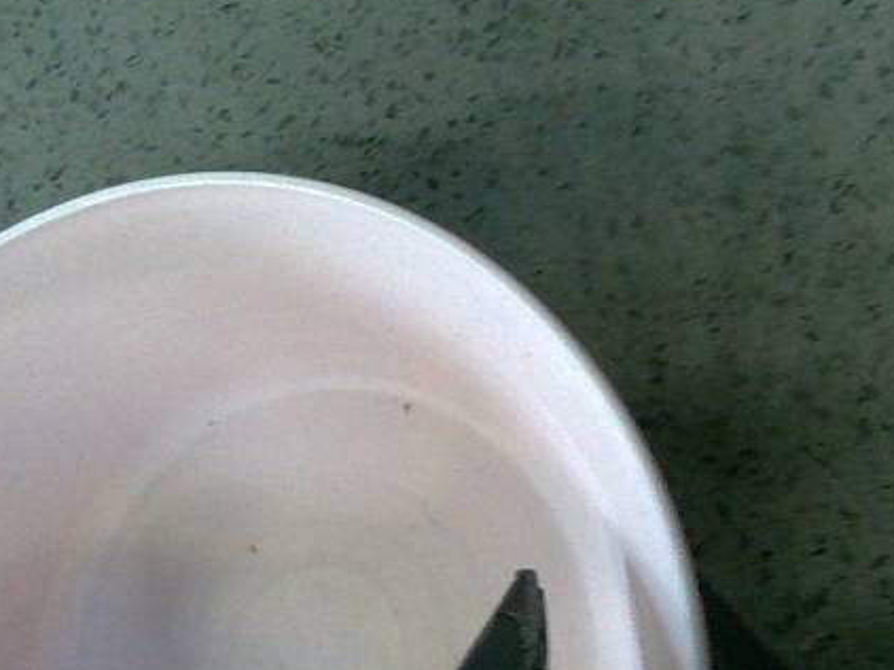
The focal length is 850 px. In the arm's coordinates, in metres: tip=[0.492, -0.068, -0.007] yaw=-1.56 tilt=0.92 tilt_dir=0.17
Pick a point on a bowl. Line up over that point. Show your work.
Bowl: pixel (221, 446)
Spot straight below the gripper: (600, 591)
Error right in the picture ~ -0.065 m
Error up in the picture ~ 0.028 m
Picture right, in the arm's axes = (cos(yaw), sin(yaw)) = (cos(-1.56), sin(-1.56)) = (0.011, -1.000)
Picture up, in the arm's axes = (-sin(yaw), cos(yaw)) = (1.000, 0.011)
Move = error right * picture right + error up * picture up = -0.065 * (0.011, -1.000) + 0.028 * (1.000, 0.011) = (0.027, 0.065) m
Goal = tip + move = (0.492, -0.068) + (0.027, 0.065) = (0.519, -0.003) m
Distance to move = sqrt(0.027**2 + 0.065**2) = 0.070 m
Lined up to begin with (within 0.02 m)? 0.070 >= 0.02, so no
